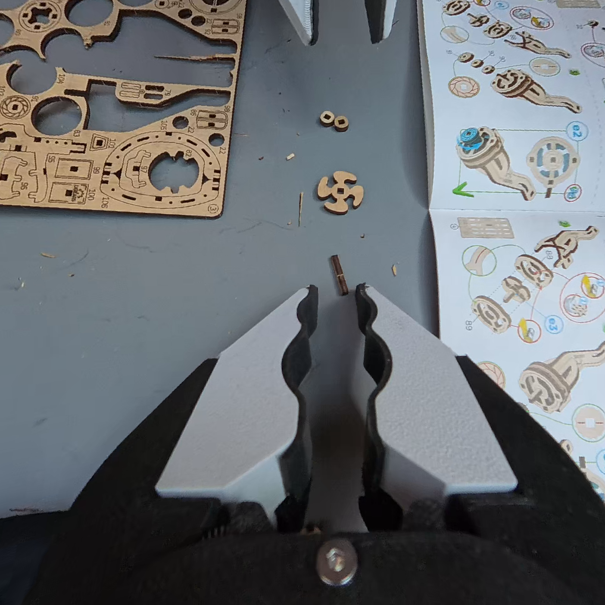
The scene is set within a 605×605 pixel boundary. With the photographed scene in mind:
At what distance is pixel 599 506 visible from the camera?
53 millimetres

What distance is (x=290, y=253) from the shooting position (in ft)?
0.539

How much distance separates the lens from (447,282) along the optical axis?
5.71 inches

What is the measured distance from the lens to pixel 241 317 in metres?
0.157

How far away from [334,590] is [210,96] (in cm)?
21.5

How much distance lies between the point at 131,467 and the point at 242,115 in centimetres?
17.5

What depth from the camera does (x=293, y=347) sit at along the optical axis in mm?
100

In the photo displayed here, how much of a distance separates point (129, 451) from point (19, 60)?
23.8cm

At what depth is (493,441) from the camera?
66 millimetres

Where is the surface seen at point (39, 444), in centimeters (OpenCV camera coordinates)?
(-10.2, 5.8, 15.0)

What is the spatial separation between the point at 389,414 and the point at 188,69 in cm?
21.0

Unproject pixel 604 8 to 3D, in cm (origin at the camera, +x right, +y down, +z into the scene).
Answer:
(17.0, -16.3, 18.2)

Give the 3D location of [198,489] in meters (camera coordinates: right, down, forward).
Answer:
(-0.018, 0.035, 0.065)

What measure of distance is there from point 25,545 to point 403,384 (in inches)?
5.38

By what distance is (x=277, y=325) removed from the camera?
0.110 metres

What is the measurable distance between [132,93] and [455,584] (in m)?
0.230

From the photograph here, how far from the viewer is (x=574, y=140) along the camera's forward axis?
0.492ft

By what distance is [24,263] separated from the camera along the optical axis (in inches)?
6.89
